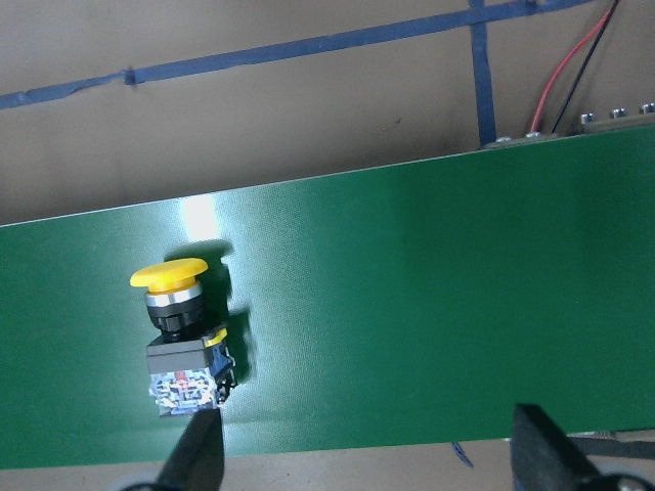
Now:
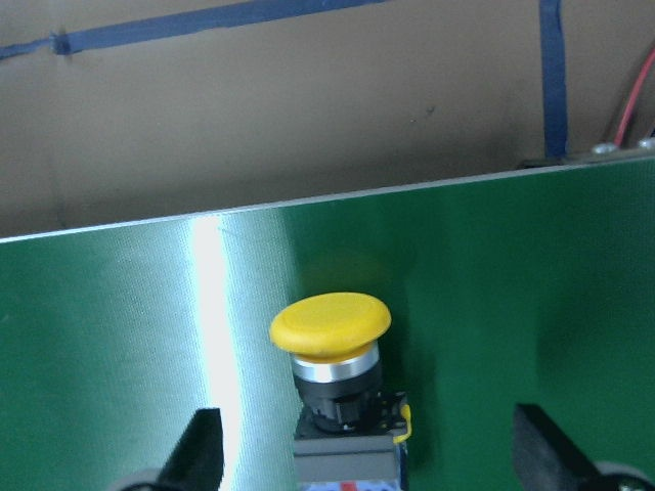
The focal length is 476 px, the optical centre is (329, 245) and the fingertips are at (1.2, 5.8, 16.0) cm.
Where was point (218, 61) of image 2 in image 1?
[244, 88]
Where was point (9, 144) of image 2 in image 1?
[88, 150]
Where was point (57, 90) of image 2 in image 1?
[125, 110]
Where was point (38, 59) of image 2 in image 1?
[111, 88]
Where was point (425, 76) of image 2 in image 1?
[393, 97]
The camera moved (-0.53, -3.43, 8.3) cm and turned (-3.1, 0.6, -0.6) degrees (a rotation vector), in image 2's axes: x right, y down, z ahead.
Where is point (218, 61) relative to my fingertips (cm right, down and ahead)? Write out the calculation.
In image 1: (244, 88)
Lens distortion: small
Without the rotation = (244, 88) rotated by (3.1, -0.6, 0.6) degrees = (239, 58)
Shift in x = 239 - 218 = 21 px
Pixels from centre = 239 - 329 = -90 px
Depth = (focal length * move right - pixels from centre * move ahead) / shift = (476 * (-0.53) - (-90) * 8.3) / 21 = (-252.28 - (-747)) / 21 = 494.72 / 21 = 23.6 cm
Right of the camera = (x - centre x) * depth / focal length = (218 - 329) * 23.6 / 476 = -5.5 cm
Down from the camera = (y - centre y) * depth / focal length = (61 - 245) * 23.6 / 476 = -9.1 cm
Offset = (right, down, depth) - fingertips = (-5.5, -9.1, 23.6) - (1.2, 5.8, 16.0) = (-6.7, -14.9, 7.6) cm
Between the fingers? no
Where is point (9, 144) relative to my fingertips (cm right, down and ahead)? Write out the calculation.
In image 1: (88, 150)
Lens distortion: small
Without the rotation = (88, 150) rotated by (3.1, -0.6, 0.6) degrees = (80, 120)
Shift in x = 80 - 9 = 71 px
Pixels from centre = 80 - 329 = -249 px
Depth = (focal length * move right - pixels from centre * move ahead) / shift = (476 * (-0.53) - (-249) * 8.3) / 71 = (-252.28 - (-2066.7)) / 71 = 1814.42 / 71 = 25.6 cm
Right of the camera = (x - centre x) * depth / focal length = (9 - 329) * 25.6 / 476 = -17.2 cm
Down from the camera = (y - centre y) * depth / focal length = (144 - 245) * 25.6 / 476 = -5.4 cm
Offset = (right, down, depth) - fingertips = (-17.2, -5.4, 25.6) - (1.2, 5.8, 16.0) = (-18.4, -11.2, 9.6) cm
Between the fingers? no
